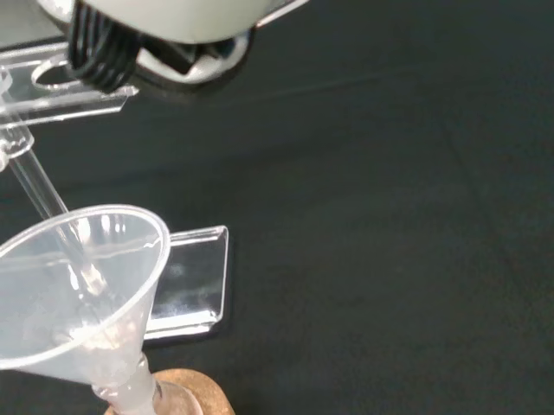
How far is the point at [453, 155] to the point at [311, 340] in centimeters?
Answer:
21.7
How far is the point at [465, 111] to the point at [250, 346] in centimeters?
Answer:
31.0
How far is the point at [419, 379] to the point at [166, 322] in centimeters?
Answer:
17.8
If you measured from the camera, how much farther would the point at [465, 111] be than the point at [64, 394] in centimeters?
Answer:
15.0
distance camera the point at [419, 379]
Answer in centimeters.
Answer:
31.5
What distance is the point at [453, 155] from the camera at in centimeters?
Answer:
46.1
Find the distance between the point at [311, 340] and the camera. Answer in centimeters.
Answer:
34.9
